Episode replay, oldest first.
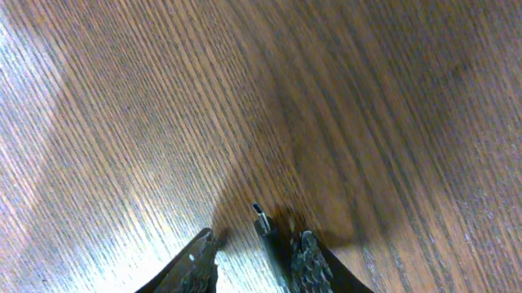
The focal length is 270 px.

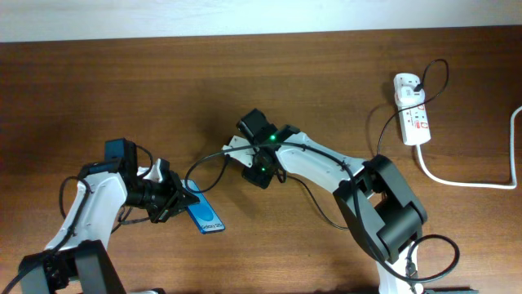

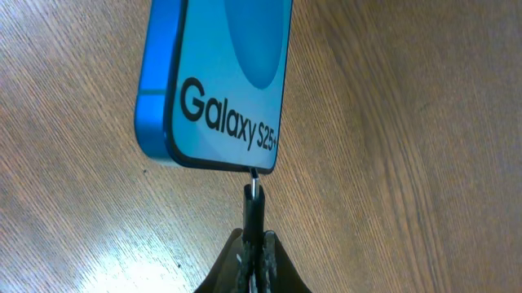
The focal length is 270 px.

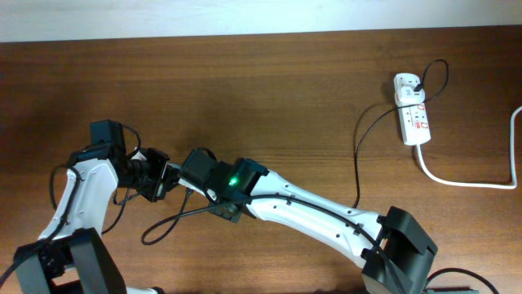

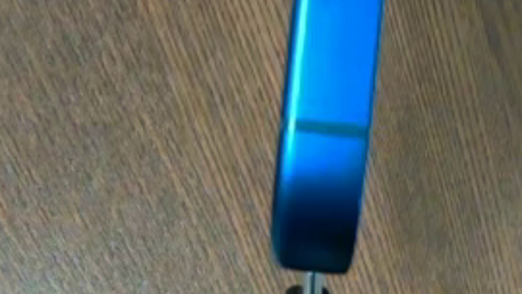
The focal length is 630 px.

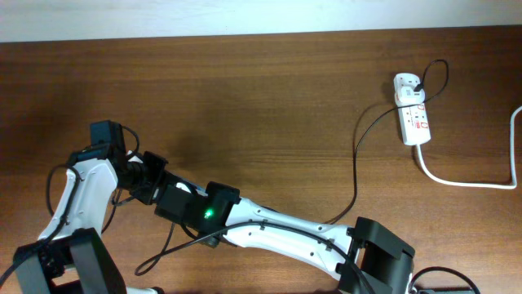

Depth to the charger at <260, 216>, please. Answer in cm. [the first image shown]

9.0

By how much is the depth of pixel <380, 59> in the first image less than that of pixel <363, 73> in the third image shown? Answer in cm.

12.5

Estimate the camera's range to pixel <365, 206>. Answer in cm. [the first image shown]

8.7

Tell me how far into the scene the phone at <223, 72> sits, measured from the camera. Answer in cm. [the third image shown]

6.3

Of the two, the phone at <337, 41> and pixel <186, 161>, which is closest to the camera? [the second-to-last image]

phone at <337, 41>

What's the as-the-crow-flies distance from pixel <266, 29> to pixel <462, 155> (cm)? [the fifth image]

8.0

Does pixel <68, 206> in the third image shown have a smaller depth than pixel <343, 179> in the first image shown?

nope

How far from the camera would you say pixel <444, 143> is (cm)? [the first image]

8.2

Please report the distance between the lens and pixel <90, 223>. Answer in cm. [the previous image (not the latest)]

17.1

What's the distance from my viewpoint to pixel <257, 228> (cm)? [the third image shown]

8.7

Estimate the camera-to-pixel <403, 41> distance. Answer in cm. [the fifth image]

19.2

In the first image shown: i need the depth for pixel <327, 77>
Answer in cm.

8.1

